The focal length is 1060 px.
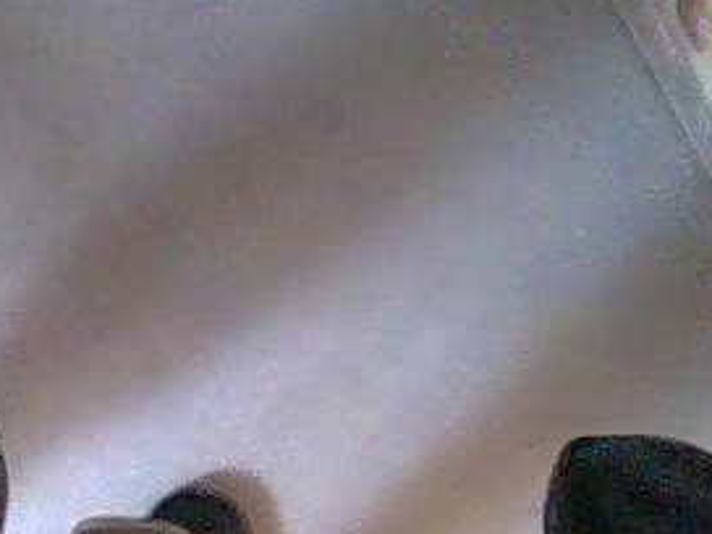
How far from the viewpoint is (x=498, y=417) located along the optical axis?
62.9cm

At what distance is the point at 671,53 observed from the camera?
2.127 feet

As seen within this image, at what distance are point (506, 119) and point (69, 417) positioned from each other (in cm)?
31.0

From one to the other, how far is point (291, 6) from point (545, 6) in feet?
0.481

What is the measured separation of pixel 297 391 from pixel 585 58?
25.2cm

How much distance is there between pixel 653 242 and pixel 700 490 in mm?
575

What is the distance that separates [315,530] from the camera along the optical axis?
2.032 ft

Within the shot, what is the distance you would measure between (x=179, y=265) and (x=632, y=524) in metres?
0.557

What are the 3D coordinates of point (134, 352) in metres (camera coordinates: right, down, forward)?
(-0.132, 0.050, 0.621)

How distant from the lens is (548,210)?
2.105ft

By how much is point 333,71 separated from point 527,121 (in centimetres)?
11.6

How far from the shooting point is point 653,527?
3.25 inches

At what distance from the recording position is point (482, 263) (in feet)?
2.093

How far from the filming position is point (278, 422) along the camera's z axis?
62.4 centimetres

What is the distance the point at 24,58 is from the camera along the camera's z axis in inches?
24.82

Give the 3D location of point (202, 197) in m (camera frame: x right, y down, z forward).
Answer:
(-0.091, -0.041, 0.632)

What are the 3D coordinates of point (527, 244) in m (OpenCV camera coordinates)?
(0.097, -0.011, 0.639)

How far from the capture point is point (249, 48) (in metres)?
0.642
